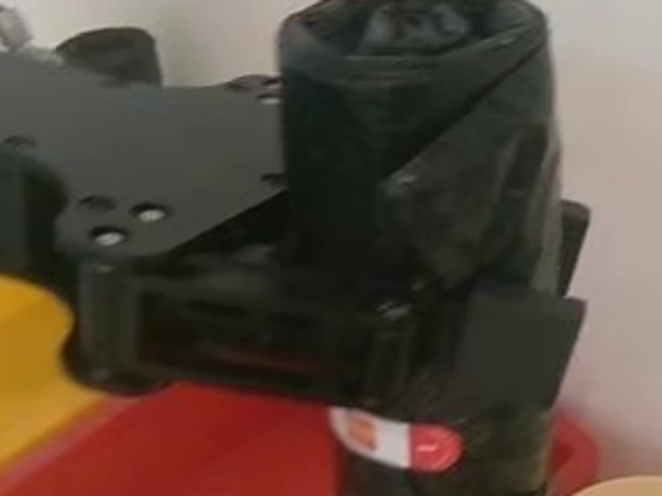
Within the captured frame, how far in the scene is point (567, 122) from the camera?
322mm

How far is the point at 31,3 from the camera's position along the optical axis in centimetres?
60.6

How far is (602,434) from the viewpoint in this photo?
1.238ft

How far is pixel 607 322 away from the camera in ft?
1.145

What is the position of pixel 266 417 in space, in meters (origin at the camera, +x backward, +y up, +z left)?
(-0.460, -0.086, 0.032)

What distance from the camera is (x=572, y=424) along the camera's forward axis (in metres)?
0.358

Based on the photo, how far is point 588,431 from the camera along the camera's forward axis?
38.3 centimetres

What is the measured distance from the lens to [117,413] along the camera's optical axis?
0.388 meters

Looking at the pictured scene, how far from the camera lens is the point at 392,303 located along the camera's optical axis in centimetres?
14.2

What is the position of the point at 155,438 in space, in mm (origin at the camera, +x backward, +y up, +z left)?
(-408, -86, 78)

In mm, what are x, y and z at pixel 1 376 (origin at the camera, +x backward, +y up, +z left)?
(-506, -71, 178)

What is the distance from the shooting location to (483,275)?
0.469 ft
